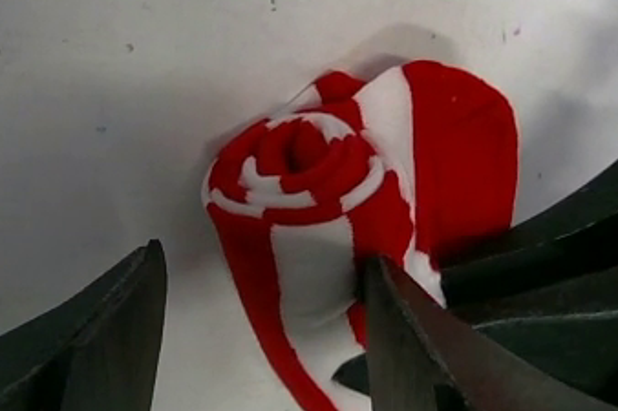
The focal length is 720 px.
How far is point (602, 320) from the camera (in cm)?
17.4
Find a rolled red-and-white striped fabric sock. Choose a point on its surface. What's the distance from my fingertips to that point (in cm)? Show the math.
Where the fingertips would meet: pixel (265, 267), depth ≈ 14.9 cm
Rolled red-and-white striped fabric sock: pixel (333, 198), depth ≈ 14.8 cm
Forward = object depth - fingertip depth = 14.8 - 14.9 = -0.1 cm
Right of the fingertips ≈ 1.4 cm
Down from the fingertips ≈ -1.4 cm
Straight-line distance = √(forward² + right² + down²) = √((-0.1)² + 1.4² + (-1.4)²) = 2.0 cm
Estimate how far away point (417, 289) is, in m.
0.118
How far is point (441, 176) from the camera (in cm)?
19.7
